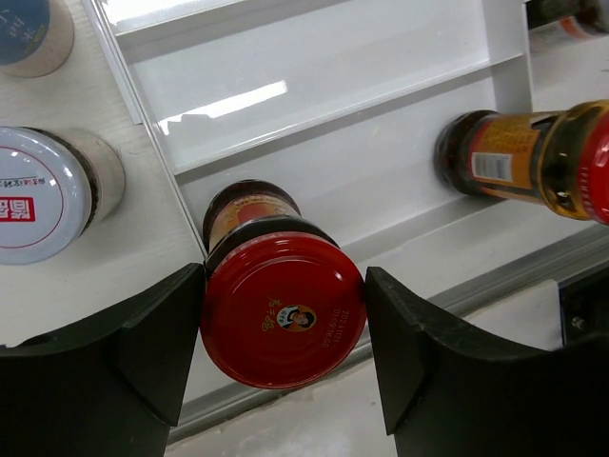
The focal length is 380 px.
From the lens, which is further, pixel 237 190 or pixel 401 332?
pixel 237 190

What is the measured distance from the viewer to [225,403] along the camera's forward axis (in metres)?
0.32

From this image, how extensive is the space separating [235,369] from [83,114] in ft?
0.66

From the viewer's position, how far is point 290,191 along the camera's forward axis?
0.28m

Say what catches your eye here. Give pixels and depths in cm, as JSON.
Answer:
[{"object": "amber-brown condiment bottle", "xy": [282, 306], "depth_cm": 13.9}, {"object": "blue label", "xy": [34, 34], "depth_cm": 18.4}, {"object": "white divided tray", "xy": [333, 105], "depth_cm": 27.4}]

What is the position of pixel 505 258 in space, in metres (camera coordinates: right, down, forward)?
(0.199, 0.025, 0.354)

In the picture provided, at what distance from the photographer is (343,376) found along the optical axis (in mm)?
337

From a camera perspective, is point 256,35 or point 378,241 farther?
point 378,241

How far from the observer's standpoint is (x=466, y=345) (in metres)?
0.07

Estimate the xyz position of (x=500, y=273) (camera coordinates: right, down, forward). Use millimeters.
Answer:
(195, 40, 357)

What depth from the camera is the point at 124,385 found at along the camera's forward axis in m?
0.08

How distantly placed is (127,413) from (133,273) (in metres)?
0.21

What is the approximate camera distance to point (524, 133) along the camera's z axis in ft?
0.73

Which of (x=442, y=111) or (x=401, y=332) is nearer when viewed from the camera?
(x=401, y=332)

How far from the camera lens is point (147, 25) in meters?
0.22

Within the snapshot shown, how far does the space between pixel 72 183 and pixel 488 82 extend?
30.6cm

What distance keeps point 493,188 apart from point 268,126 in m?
0.16

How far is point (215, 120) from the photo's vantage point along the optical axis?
256mm
